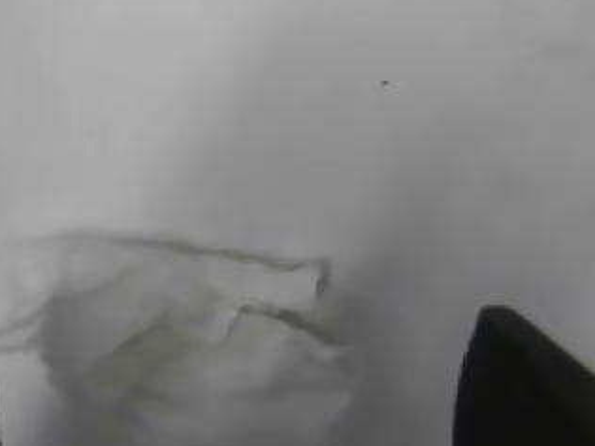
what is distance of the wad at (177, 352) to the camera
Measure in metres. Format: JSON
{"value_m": 0.153}
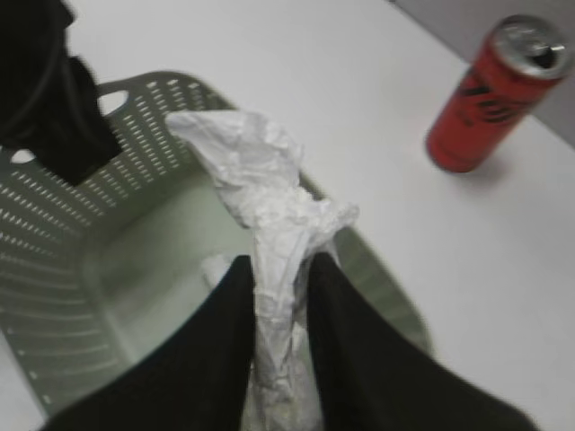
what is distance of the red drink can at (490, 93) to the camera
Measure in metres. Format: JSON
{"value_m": 0.319}
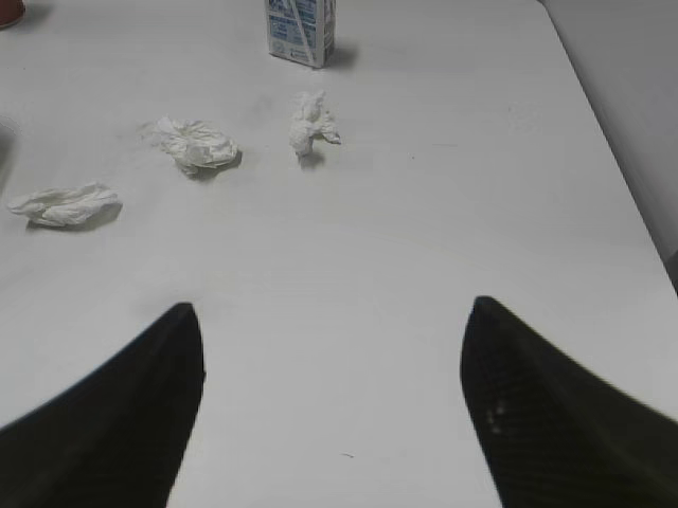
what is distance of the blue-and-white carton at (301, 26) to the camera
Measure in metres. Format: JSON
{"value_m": 0.510}
